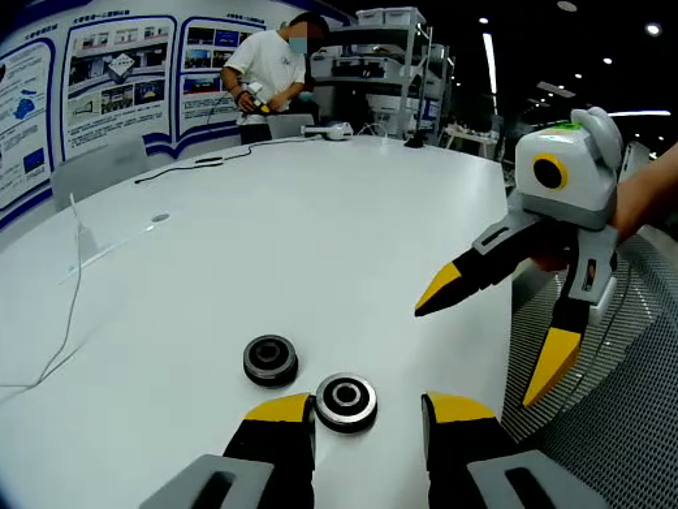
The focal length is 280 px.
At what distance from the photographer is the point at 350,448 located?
0.154m

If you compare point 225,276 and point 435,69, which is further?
point 435,69

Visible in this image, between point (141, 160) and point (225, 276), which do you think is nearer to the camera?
point (225, 276)

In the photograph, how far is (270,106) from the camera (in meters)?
1.475

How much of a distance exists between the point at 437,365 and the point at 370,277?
139 mm

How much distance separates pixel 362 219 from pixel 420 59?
3192 mm

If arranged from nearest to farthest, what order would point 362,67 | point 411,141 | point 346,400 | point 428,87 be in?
point 346,400 → point 411,141 → point 362,67 → point 428,87

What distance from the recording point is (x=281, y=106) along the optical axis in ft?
4.937

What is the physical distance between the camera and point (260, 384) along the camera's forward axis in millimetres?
188

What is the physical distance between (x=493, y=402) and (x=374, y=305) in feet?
0.511

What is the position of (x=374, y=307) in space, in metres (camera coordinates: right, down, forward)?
(0.036, 0.055, 0.281)

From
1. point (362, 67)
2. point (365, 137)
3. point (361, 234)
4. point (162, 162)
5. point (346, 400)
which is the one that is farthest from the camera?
point (362, 67)

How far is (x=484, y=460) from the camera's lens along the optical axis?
0.172 ft

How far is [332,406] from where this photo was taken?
0.164m

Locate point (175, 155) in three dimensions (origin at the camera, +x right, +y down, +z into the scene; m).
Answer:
(-1.439, -0.861, 1.982)

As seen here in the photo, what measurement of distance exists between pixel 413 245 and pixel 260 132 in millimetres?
1447

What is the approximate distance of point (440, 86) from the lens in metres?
2.922

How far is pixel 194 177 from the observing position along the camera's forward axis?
28.20 inches

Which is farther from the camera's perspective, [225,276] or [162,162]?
[162,162]

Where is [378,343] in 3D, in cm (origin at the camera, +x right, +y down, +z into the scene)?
(3.5, 8.1, 24.0)

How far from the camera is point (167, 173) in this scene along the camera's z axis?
78.7cm

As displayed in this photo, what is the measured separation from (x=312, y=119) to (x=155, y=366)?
172.8 centimetres

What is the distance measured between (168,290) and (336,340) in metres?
0.215
